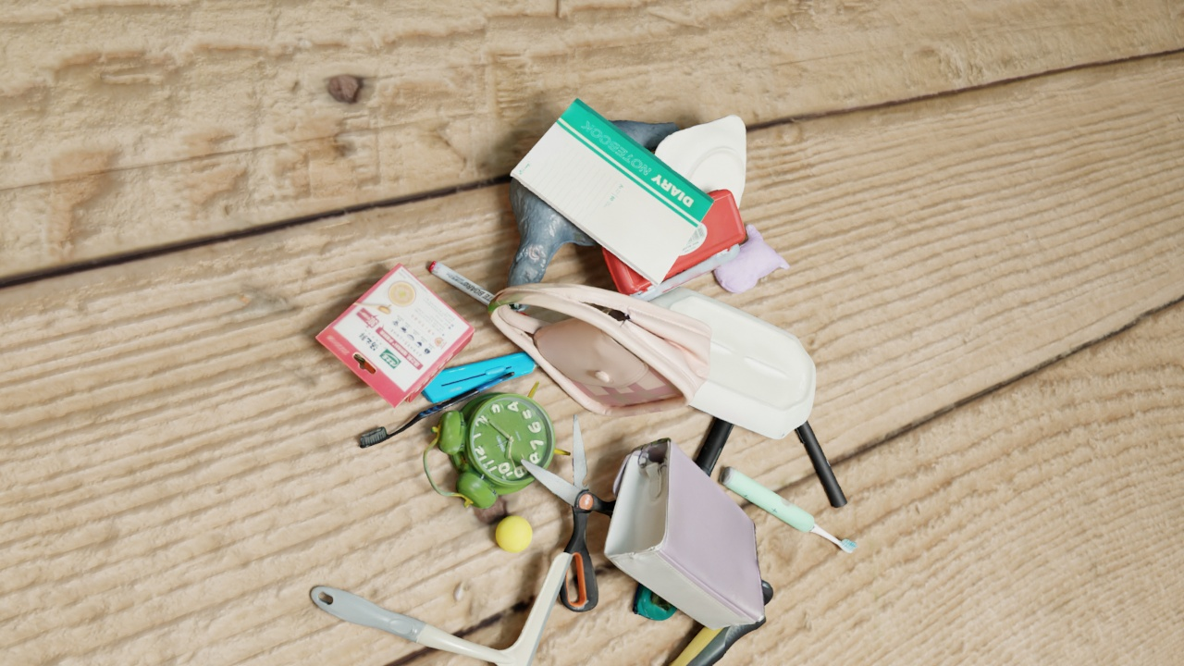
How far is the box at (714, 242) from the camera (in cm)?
106.2
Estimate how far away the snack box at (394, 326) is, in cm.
91.5
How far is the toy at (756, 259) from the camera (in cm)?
116.3
